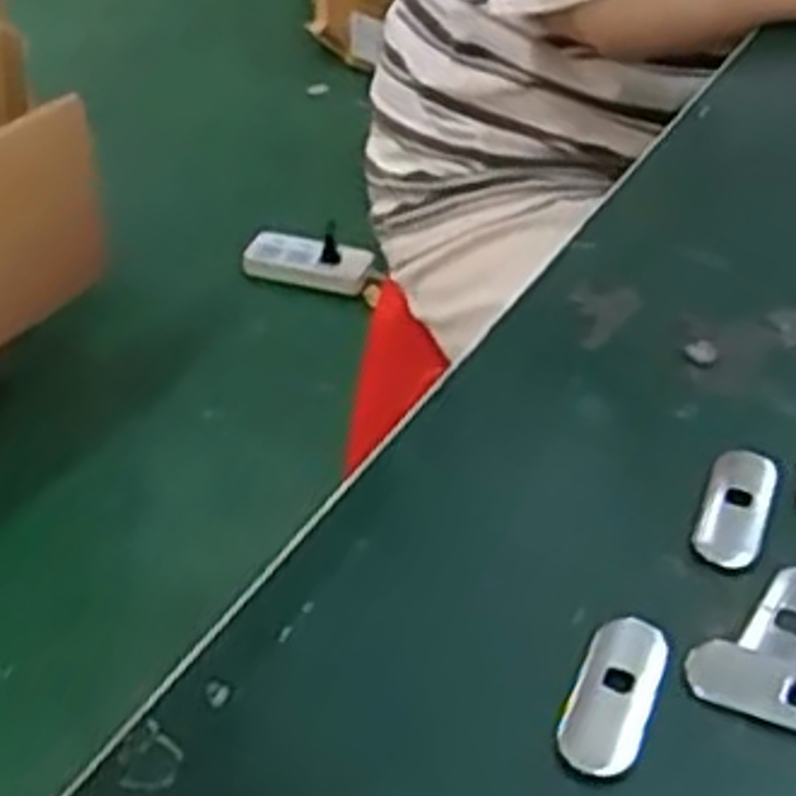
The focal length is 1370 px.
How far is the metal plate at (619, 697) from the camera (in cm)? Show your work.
Edges: (638, 618), (585, 777)
Physical size ≈ 4.3 cm
Size in the image = √((638 − 585)² + (777 − 618)²) = 168 px
Distance from the camera = focal length × physical size ÷ size in the image = 1370 × 4.3 ÷ 168 = 35.1 cm
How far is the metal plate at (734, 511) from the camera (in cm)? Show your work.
Edges: (753, 451), (718, 569)
Physical size ≈ 3.8 cm
Size in the image = √((753 − 718)² + (569 − 451)²) = 123 px
Distance from the camera = focal length × physical size ÷ size in the image = 1370 × 3.8 ÷ 123 = 42.3 cm
